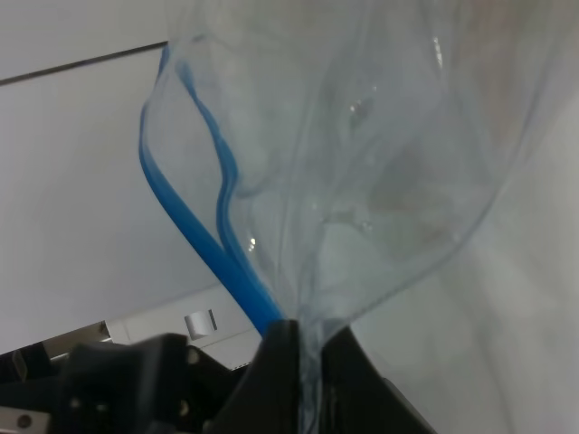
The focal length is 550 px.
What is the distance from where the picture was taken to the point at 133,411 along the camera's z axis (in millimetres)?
113

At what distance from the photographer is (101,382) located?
94 mm

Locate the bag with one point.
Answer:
[389,181]

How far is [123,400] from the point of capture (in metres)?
0.105

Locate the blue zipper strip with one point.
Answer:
(182, 218)
